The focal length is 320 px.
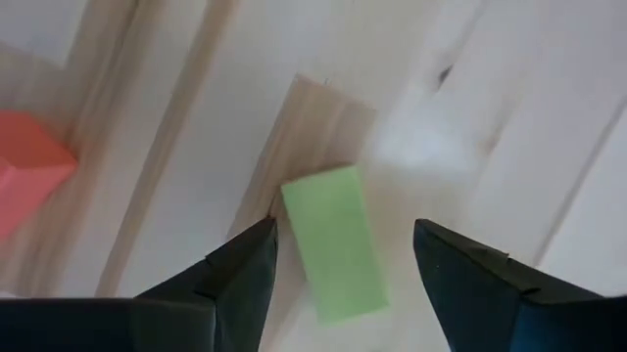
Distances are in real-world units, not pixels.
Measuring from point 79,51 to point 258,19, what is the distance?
2.92 inches

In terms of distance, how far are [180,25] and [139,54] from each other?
0.021m

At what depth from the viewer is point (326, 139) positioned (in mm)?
133

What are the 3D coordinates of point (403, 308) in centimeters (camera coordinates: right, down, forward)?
(3.8, 5.8, 14.1)

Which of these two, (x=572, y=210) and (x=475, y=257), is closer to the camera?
(x=475, y=257)

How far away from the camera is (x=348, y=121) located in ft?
0.434

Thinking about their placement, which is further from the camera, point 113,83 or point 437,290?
point 113,83

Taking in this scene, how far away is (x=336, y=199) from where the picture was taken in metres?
0.126

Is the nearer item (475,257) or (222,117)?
(475,257)

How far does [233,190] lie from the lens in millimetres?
134

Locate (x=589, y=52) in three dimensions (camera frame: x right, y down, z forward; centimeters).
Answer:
(11.3, -5.2, 13.1)

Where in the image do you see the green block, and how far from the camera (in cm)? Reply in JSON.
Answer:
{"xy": [333, 240], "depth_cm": 12.7}

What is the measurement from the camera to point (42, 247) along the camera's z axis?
13.5cm

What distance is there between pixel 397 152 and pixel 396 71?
0.033m

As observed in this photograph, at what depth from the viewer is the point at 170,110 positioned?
13.1 centimetres

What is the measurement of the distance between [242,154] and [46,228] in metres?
0.091

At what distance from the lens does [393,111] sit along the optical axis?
0.132m

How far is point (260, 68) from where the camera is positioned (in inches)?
5.11
